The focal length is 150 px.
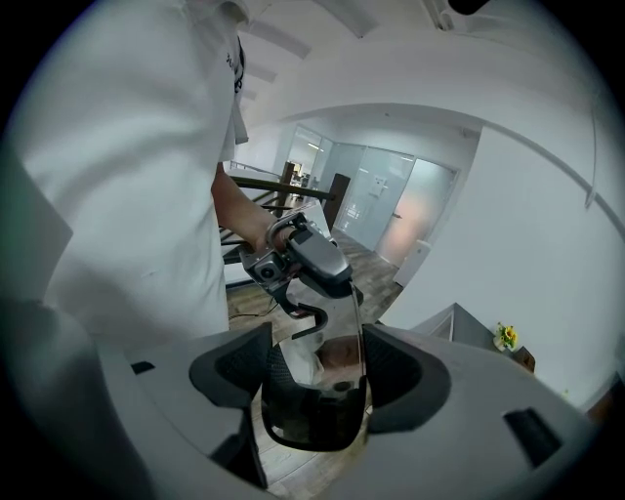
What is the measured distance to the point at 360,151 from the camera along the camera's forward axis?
10.744ft

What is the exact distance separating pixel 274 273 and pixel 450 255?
1.345 metres

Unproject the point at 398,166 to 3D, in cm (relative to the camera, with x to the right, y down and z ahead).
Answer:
(183.1, -186.1, 271.4)

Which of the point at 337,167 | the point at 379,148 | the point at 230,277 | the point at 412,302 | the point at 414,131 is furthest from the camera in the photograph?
the point at 337,167

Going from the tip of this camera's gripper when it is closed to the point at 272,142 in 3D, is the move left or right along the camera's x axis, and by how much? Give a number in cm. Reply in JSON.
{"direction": "left", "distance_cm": 100.6}

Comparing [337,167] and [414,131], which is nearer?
[414,131]

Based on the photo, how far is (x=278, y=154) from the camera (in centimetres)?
320.3

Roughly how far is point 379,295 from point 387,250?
1.591 metres

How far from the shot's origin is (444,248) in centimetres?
95.9

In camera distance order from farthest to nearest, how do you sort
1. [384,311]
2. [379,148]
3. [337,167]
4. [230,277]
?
[337,167]
[379,148]
[384,311]
[230,277]

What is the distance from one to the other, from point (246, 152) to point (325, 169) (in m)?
2.295

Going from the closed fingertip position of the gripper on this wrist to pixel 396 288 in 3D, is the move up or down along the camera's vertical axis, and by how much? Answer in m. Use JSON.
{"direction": "down", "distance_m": 0.576}

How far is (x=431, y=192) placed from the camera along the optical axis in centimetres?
238.8

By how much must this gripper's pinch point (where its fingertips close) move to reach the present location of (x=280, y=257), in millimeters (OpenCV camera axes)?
(-39, -45, 92)

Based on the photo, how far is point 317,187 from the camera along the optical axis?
14.365ft

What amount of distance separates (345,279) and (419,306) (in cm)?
145.5

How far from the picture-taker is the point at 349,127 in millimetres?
3319

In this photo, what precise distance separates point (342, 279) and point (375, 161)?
393.0 cm

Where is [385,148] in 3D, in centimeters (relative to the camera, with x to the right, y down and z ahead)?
(161.3, -236.2, 280.9)

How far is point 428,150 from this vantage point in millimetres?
2178

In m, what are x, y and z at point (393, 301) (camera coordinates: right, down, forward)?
(1.149, 0.729, 1.973)

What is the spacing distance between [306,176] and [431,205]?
3275 millimetres

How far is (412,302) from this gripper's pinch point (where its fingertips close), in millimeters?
1471

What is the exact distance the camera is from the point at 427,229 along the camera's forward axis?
255.7 centimetres

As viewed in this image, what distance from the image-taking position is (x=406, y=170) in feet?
8.597

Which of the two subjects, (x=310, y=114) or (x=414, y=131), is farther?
(x=414, y=131)

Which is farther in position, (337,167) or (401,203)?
(337,167)
